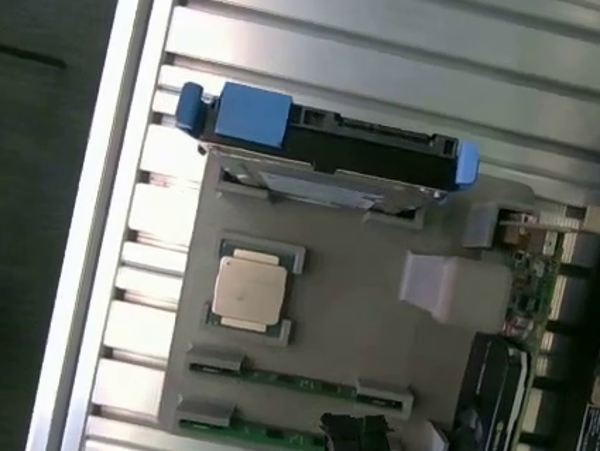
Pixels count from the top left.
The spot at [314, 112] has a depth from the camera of 0.222 metres.
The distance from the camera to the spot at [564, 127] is 0.373 metres.
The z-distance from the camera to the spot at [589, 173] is 0.372 metres.
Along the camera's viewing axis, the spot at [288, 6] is 0.382 metres out.
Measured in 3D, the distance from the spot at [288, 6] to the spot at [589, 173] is 0.233 metres.
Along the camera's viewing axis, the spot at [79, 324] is 0.383 metres out.
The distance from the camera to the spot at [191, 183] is 0.381 metres.
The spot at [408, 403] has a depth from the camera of 0.340 metres.
